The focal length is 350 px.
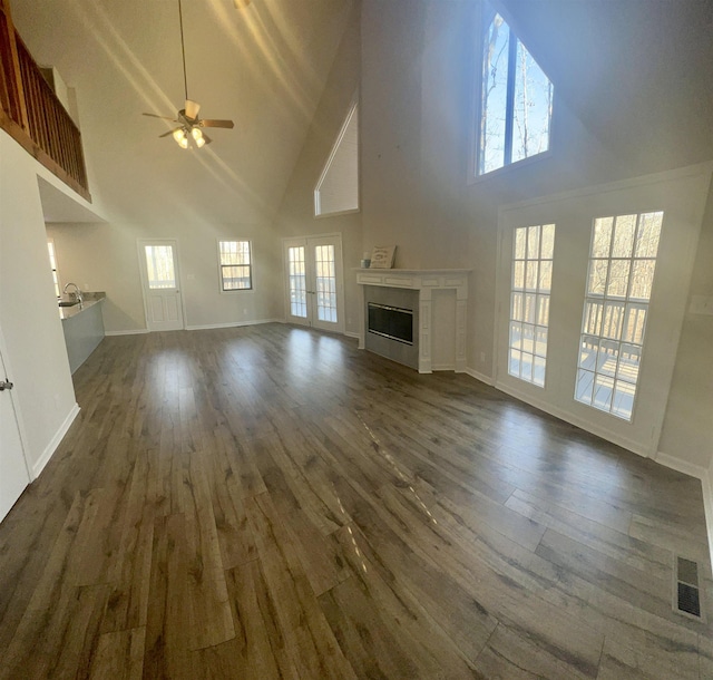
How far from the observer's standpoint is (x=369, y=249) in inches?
244

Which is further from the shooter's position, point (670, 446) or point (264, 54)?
point (264, 54)

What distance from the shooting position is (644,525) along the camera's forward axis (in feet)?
6.68

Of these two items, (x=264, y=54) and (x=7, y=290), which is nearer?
(x=7, y=290)

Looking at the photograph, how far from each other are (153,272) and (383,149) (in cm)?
598

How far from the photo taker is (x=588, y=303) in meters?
3.06

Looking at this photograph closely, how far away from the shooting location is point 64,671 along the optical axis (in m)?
1.33

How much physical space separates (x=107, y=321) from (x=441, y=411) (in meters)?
7.89

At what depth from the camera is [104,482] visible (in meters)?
2.54

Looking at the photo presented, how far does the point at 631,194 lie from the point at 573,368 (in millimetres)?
1473

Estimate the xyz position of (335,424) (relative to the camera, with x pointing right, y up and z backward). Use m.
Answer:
(-0.20, -0.80, -3.38)

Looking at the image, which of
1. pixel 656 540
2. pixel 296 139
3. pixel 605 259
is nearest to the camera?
pixel 656 540

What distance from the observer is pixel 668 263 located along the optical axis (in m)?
2.47

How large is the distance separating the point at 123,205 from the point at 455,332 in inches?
287

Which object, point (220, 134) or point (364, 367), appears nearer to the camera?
point (364, 367)

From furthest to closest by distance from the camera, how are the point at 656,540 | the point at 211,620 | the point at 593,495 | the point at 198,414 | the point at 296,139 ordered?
1. the point at 296,139
2. the point at 198,414
3. the point at 593,495
4. the point at 656,540
5. the point at 211,620

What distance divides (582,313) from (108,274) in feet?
29.2

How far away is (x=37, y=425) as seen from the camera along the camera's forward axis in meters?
2.74

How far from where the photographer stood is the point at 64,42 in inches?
198

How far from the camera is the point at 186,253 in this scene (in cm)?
842

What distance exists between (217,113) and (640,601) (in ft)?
26.5

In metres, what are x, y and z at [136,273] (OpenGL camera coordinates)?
(-5.00, 1.51, -8.04)

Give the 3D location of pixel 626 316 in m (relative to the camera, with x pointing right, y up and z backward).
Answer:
(2.12, 0.19, -2.78)
